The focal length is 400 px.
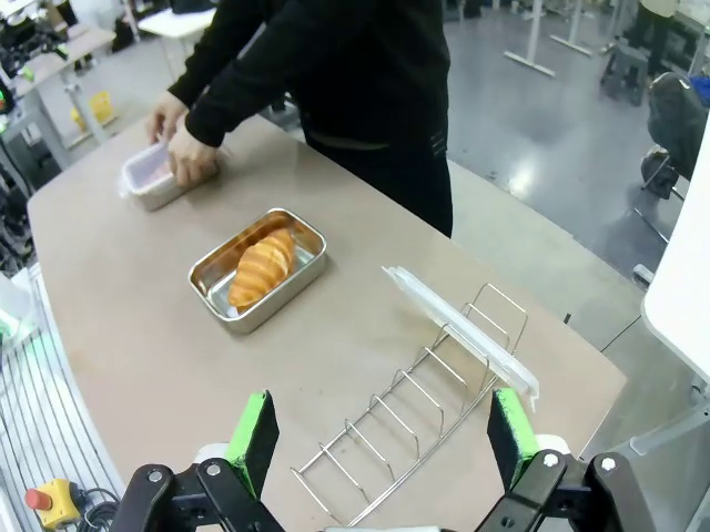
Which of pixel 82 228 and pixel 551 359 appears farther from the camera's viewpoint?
pixel 82 228

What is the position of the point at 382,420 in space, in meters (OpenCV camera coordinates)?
(0.033, 0.177, 0.465)

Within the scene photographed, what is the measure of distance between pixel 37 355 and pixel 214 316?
542 mm

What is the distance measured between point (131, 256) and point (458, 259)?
22.15 inches

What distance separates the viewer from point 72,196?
0.78 metres

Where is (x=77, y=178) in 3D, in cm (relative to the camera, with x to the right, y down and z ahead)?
(-69.1, -23.9, 81.3)

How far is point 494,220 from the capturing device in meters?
1.84

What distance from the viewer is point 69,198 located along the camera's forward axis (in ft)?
2.53

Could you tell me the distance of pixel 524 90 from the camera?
8.406 ft

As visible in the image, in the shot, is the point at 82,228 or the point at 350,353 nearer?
the point at 350,353

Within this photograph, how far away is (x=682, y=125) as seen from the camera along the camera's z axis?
4.137 ft

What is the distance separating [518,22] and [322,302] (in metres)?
4.40

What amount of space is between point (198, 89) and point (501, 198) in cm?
159.8

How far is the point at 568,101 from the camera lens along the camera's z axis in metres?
2.47

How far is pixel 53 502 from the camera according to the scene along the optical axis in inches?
18.15

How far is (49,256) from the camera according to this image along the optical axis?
0.67m

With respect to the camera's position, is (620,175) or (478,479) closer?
(478,479)

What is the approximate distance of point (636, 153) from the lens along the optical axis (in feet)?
6.93

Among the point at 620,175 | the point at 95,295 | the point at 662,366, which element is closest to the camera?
the point at 95,295

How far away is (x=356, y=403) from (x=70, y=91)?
243.9 centimetres

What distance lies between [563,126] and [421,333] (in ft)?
7.91

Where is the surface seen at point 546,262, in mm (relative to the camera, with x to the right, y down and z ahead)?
(861, -57, 1670)

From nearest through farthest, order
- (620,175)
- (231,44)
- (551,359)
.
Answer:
1. (551,359)
2. (231,44)
3. (620,175)
